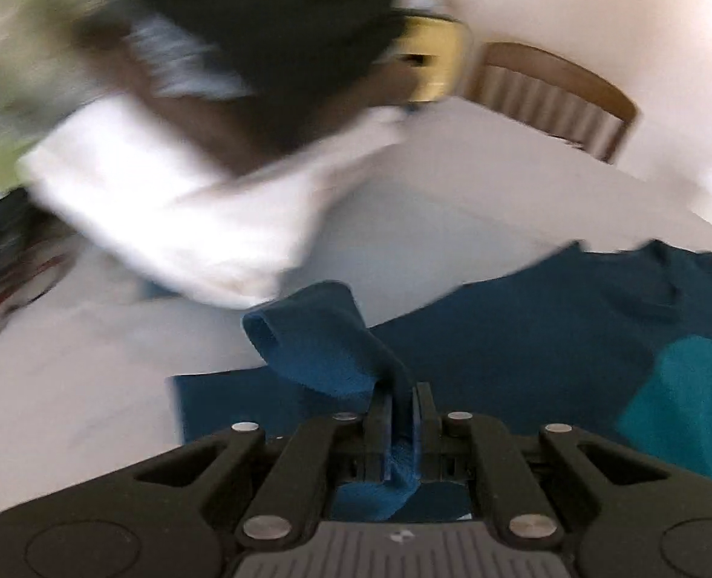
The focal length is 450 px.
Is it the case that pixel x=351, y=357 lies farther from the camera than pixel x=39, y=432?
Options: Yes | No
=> No
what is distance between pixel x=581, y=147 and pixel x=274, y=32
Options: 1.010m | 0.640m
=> 1.010m
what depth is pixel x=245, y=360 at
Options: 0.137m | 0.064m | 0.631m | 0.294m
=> 0.294m
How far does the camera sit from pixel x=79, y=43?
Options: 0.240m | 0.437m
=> 0.240m
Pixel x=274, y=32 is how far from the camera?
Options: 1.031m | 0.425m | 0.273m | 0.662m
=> 0.273m
